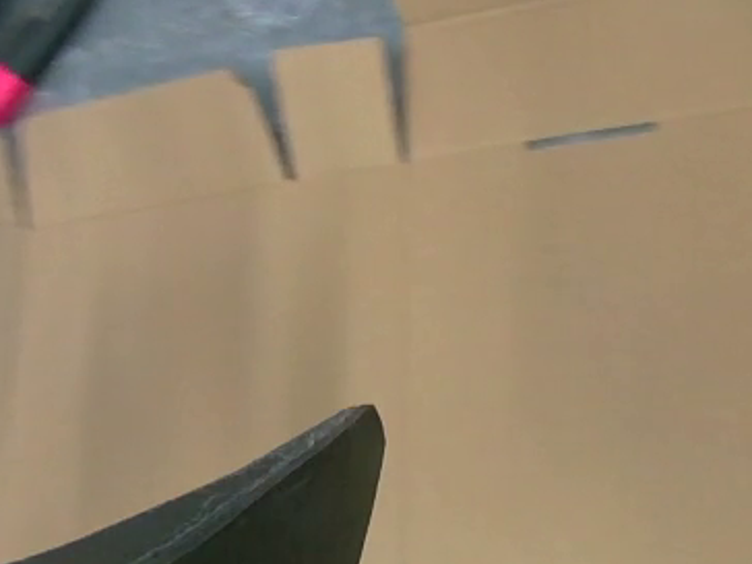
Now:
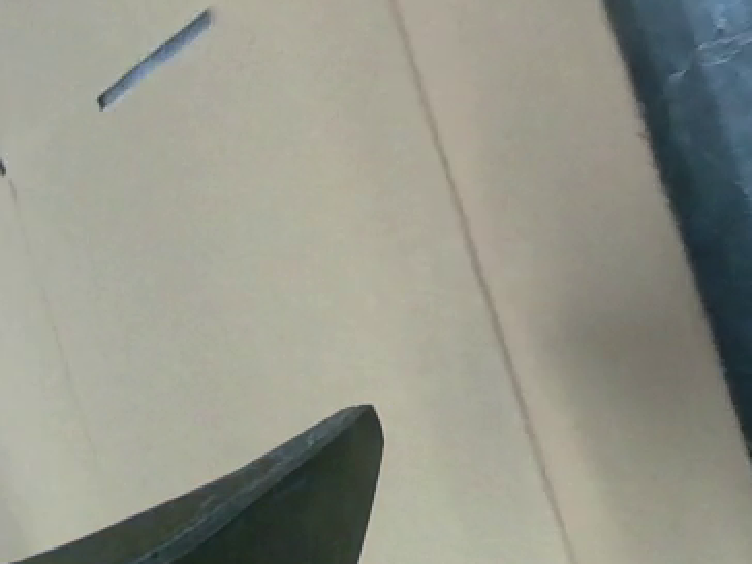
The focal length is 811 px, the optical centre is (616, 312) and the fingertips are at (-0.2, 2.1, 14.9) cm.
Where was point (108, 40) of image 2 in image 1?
[555, 113]
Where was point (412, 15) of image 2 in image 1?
out of view
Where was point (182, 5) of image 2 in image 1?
[632, 112]
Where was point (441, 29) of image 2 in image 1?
out of view
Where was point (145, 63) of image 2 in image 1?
[581, 135]
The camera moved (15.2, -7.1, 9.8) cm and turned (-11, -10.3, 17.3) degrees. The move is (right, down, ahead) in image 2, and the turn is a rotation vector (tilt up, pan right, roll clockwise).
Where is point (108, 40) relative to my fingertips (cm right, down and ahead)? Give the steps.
Same point in image 1: (555, 113)
Lens distortion: small
Corrected for the turn = (555, 113) rotated by (11, 10.3, -17.3) degrees = (616, -52)
Shift in x = 616 - 108 = 508 px
Pixels from centre = 616 - 616 = 0 px
Depth = (focal length * move right - pixels from centre * move ahead) / shift = (811 * 15.2 - 0 * 9.8) / 508 = (12327.2 - 0) / 508 = 12327.2 / 508 = 24.3 cm
Right of the camera ≈ -15.5 cm
Down from the camera ≈ -8.2 cm
From the fingertips = (right, down, depth) - fingertips = (-15.5, -8.2, 24.3) - (-0.2, 2.1, 14.9) = (-15.3, -10.3, 9.4) cm
Between the fingers? no
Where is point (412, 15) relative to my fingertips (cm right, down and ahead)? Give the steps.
Same point in image 1: out of view, so can't triangulate
Depth by eye ≈ 18.7 cm
Right of the camera = (x - centre x) * depth / focal length = (412 - 616) * 18.7 / 811 = -4.7 cm
Down from the camera = (y - centre y) * depth / focal length = (15 - 312) * 18.7 / 811 = -6.8 cm
From the fingertips = (right, down, depth) - fingertips = (-4.7, -6.8, 18.7) - (-0.2, 2.1, 14.9) = (-4.5, -8.9, 3.8) cm
Between the fingers? no
